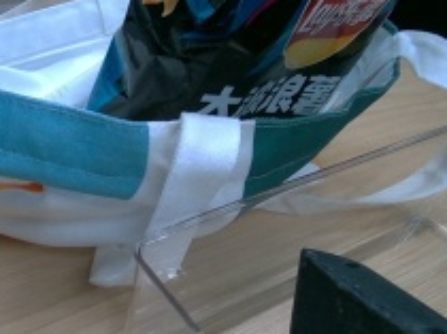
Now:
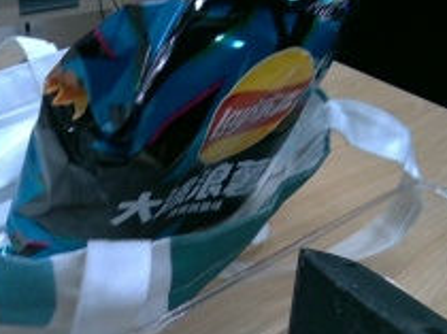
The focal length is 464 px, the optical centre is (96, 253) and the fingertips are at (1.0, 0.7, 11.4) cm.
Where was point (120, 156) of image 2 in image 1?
[212, 41]
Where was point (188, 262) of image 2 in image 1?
[268, 149]
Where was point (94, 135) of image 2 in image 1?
[184, 27]
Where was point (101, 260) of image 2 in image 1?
[195, 127]
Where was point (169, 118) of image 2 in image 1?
[267, 0]
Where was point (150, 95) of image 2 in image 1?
out of view
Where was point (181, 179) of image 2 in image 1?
[264, 77]
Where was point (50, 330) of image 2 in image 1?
[129, 207]
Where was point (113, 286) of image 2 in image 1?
[208, 149]
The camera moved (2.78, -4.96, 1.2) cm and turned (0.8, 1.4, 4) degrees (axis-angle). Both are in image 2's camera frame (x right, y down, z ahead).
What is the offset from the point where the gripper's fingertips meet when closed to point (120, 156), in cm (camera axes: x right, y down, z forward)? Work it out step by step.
Match in image 1: (212, 41)
Lens distortion: small
Without the rotation = (212, 41) rotated by (-0.8, -1.4, -4) degrees = (185, 43)
Shift in y = 43 - 156 = -113 px
Pixels from centre = 43 - 253 = -210 px
Depth = (focal length * move down - pixels from centre * move ahead) / shift = (464 * (-4.96) - (-210) * 1.2) / (-113) = (-2301.44 - (-252)) / (-113) = -2049.44 / (-113) = 18.1 cm
Right of the camera = (x - centre x) * depth / focal length = (120 - 96) * 18.1 / 464 = 0.9 cm
Down from the camera = (y - centre y) * depth / focal length = (156 - 253) * 18.1 / 464 = -3.8 cm
From the fingertips = (right, down, depth) - fingertips = (0.9, -3.8, 18.1) - (1.0, 0.7, 11.4) = (-0.1, -4.5, 6.7) cm
Would the fingertips close on that exact spot? no
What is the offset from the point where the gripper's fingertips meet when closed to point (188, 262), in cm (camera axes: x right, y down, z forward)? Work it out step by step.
Match in image 1: (268, 149)
Lens distortion: small
Without the rotation = (268, 149) rotated by (-0.8, -1.4, -4) degrees = (247, 145)
Shift in y = 145 - 262 = -117 px
Pixels from centre = 145 - 253 = -108 px
Depth = (focal length * move down - pixels from centre * move ahead) / shift = (464 * (-4.96) - (-108) * 1.2) / (-117) = (-2301.44 - (-129.6)) / (-117) = -2171.84 / (-117) = 18.6 cm
Right of the camera = (x - centre x) * depth / focal length = (188 - 96) * 18.6 / 464 = 3.7 cm
Down from the camera = (y - centre y) * depth / focal length = (262 - 253) * 18.6 / 464 = 0.4 cm
From the fingertips = (right, down, depth) - fingertips = (3.7, 0.4, 18.6) - (1.0, 0.7, 11.4) = (2.7, -0.3, 7.2) cm
Would the fingertips close on that exact spot? no
